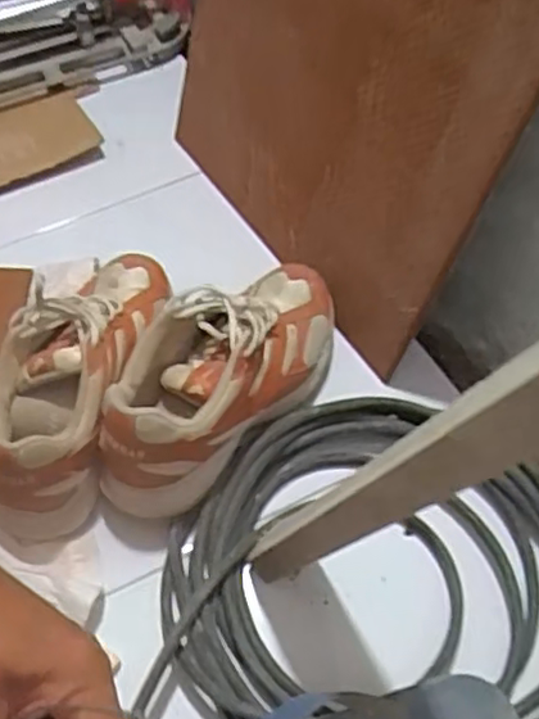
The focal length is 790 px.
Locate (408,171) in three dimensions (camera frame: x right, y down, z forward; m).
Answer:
(0.109, -0.146, 0.674)

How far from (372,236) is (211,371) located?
18.9cm

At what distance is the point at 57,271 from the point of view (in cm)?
78.2

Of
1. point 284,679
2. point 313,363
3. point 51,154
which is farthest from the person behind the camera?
point 51,154

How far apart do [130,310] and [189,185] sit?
0.265m

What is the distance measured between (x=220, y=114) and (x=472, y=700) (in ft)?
2.114

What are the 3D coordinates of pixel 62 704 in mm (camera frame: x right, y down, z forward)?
(-83, 138, 297)

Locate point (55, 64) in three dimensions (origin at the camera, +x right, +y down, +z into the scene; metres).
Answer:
(-0.257, -0.344, 0.983)

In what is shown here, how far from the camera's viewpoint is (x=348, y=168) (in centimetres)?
73.2

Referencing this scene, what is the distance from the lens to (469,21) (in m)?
0.587

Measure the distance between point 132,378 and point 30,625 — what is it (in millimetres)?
334

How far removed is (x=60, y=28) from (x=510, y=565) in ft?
2.652

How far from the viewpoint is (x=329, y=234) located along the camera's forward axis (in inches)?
30.74

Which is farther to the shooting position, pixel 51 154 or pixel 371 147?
pixel 51 154

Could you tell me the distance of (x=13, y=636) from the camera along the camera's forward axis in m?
0.289

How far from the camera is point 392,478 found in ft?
1.230

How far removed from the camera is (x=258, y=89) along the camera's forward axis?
2.784ft

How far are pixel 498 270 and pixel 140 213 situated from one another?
38.2 centimetres

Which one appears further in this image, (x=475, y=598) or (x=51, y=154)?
(x=51, y=154)

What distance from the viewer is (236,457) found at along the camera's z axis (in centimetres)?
67.7

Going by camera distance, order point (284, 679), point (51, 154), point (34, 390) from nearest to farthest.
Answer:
point (284, 679) < point (34, 390) < point (51, 154)

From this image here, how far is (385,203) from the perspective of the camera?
2.296ft

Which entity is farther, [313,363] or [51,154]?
[51,154]
